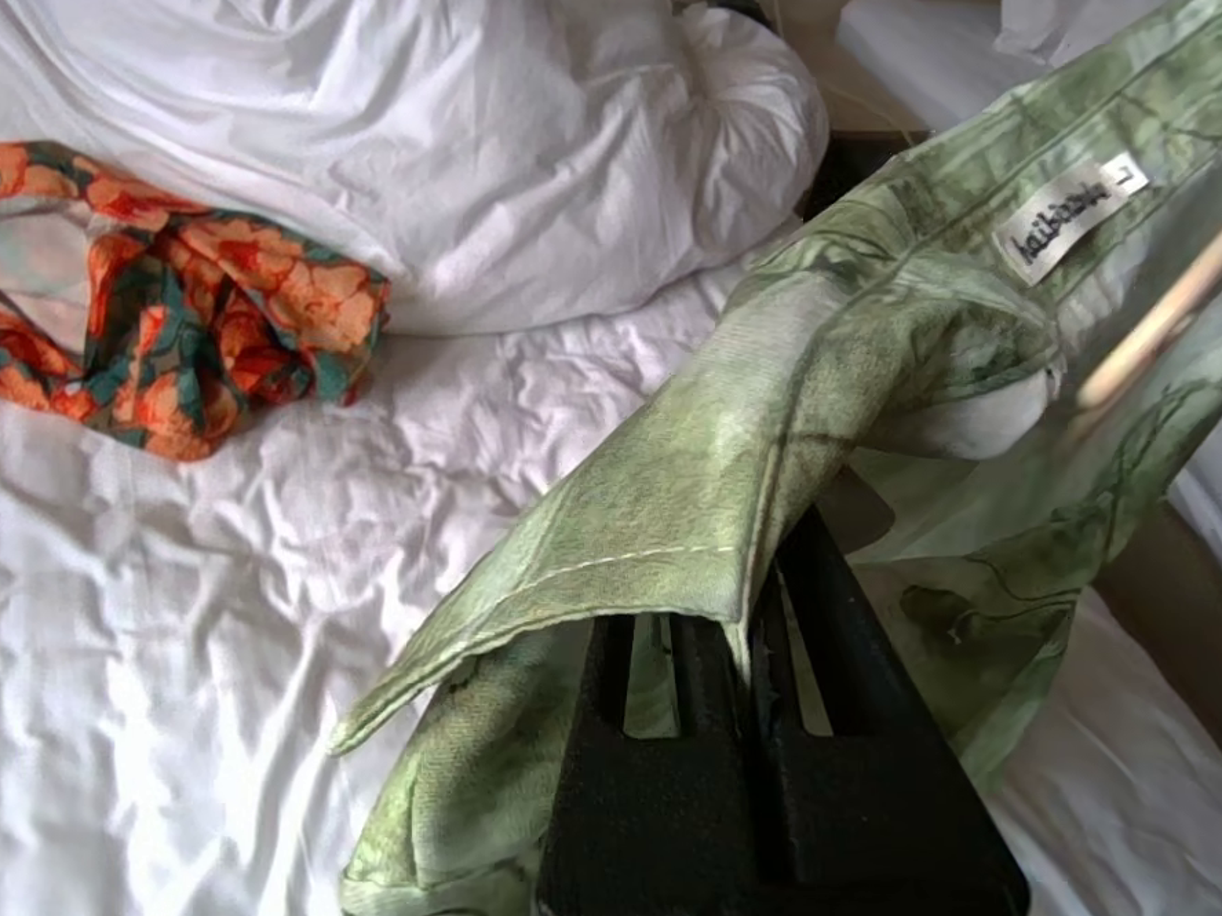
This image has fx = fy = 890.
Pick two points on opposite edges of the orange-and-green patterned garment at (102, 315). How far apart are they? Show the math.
True size ≈ 21.2 cm
Edges: (67, 416), (149, 185)
Apparent size = √((149 - 67)² + (416 - 185)²) = 245 px
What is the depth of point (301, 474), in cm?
74.2
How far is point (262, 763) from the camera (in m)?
0.576
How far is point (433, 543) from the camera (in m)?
0.722
